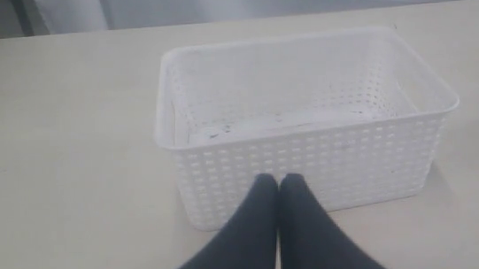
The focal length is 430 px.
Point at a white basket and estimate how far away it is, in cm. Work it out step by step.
Position in the image: (310, 158)
Edge pixels: (156, 143), (452, 111)
Size in pixels = sqrt((452 - 156)^2 + (143 - 111)^2) = 298 px
True size ≈ 20.0 cm
Depth = focal length * true size / size in pixels = 430 * 20.0 / 298 = 28.9 cm
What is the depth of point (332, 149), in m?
0.301
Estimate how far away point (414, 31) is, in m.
0.623
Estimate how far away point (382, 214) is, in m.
0.344
